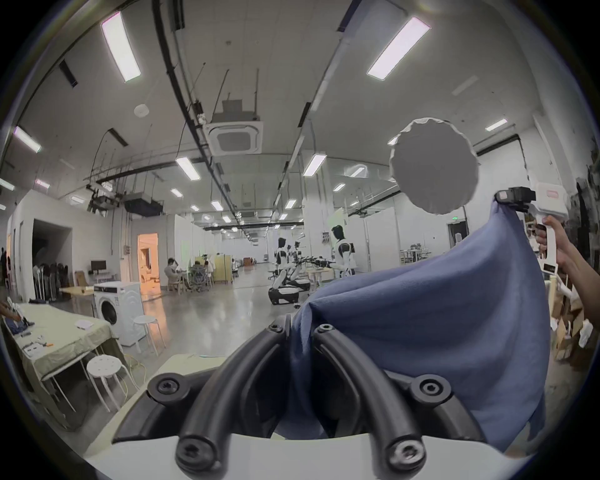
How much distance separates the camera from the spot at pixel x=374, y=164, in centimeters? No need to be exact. roughly 798 cm
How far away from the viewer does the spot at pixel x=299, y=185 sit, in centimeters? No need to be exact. roughly 760 cm
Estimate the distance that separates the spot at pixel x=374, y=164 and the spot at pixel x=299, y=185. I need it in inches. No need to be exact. roughly 161 in
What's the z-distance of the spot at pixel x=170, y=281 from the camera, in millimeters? roughly 5124 mm
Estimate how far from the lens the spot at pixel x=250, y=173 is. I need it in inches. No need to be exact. roughly 296 in
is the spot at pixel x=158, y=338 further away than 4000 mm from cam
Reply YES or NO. NO
